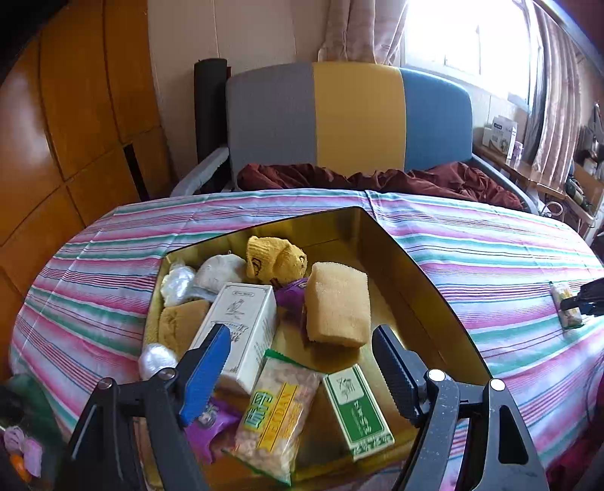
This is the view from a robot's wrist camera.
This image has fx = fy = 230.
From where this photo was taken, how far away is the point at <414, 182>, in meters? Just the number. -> 0.45
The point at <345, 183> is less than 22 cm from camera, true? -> no
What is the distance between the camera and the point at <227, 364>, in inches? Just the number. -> 6
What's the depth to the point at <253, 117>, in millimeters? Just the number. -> 815
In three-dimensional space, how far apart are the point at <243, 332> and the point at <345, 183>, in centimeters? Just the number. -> 43
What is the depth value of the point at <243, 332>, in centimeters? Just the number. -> 18
